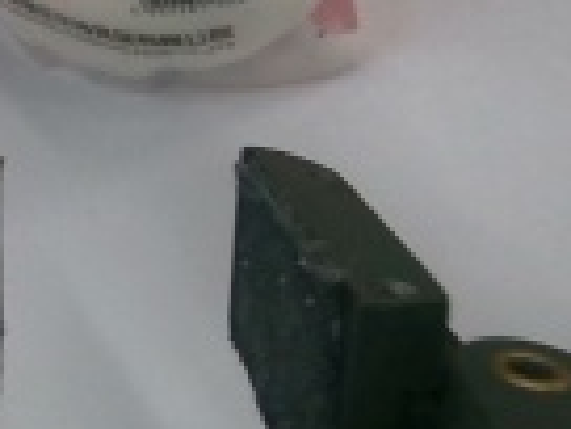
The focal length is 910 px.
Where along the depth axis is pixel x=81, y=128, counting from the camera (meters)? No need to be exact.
roughly 0.20 meters
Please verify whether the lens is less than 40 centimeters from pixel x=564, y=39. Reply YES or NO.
YES
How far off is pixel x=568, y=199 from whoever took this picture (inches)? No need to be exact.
roughly 7 inches
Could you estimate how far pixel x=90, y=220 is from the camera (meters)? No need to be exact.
roughly 0.19 meters
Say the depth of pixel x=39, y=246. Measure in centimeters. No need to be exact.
roughly 18 centimeters
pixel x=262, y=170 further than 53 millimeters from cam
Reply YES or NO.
YES
